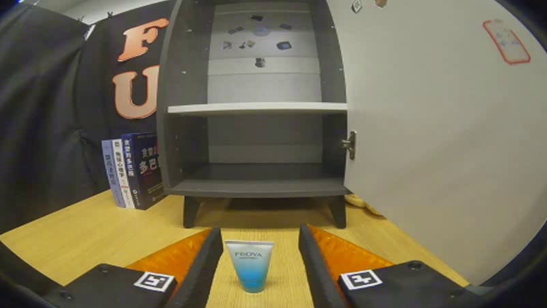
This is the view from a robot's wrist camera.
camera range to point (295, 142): 744 millimeters
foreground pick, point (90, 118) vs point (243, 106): Point (243, 106)
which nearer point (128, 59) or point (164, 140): Point (164, 140)
